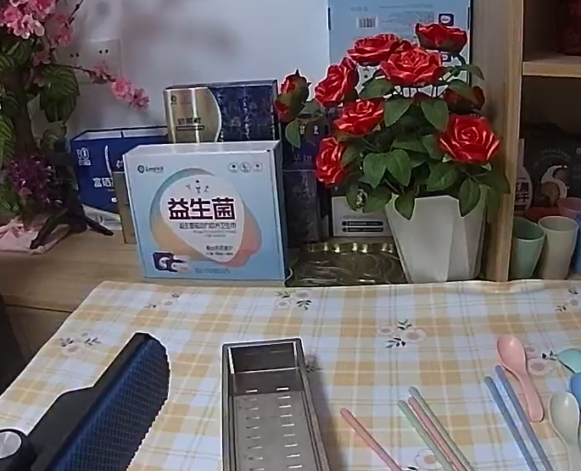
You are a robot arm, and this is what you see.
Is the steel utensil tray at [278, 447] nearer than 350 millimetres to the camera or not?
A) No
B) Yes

A

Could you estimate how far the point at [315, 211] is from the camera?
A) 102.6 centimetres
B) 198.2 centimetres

A

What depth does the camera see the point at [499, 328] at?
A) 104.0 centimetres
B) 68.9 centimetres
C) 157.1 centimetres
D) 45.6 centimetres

B

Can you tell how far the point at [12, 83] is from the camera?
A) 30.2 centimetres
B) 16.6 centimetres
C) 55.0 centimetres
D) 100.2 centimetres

D

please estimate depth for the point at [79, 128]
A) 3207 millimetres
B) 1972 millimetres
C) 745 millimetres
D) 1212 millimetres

D

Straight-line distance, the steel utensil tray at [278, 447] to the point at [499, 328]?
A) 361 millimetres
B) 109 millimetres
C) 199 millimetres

A

